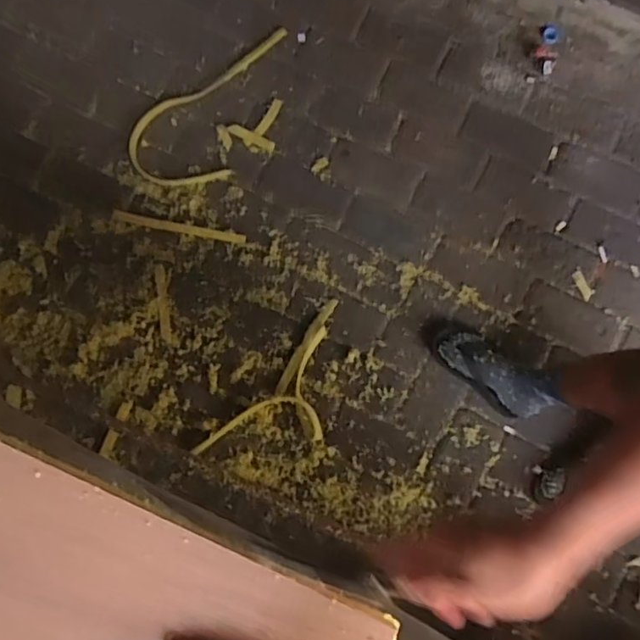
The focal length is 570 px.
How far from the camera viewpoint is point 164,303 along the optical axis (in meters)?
1.227

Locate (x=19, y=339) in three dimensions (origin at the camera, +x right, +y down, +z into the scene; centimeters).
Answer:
(-63.4, 4.1, 120.2)

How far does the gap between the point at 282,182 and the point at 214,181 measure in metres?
0.151

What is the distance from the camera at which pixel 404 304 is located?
1.227 m

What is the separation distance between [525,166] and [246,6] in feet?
2.397

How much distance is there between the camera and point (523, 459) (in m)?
1.182

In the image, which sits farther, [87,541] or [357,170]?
[357,170]

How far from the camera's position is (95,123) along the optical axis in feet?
4.252

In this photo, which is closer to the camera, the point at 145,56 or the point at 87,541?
the point at 87,541

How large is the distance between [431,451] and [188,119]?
902 mm

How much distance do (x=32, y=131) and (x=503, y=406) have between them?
3.893ft

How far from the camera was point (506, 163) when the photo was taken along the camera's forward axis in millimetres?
1275

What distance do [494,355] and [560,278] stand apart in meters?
0.246

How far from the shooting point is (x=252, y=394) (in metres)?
1.192

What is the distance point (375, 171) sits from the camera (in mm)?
1289

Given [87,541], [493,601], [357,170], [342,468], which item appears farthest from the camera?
[357,170]

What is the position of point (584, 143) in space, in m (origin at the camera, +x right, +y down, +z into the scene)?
(0.570, -0.380, 1.260)

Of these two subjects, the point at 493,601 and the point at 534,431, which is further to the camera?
the point at 534,431

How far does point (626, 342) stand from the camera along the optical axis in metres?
1.202

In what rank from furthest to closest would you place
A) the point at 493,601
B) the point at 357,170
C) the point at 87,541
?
the point at 357,170 → the point at 87,541 → the point at 493,601

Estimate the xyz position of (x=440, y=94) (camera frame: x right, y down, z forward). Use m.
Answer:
(0.280, -0.524, 1.360)

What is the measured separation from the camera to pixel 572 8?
1247mm

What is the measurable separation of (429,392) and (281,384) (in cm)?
30.9
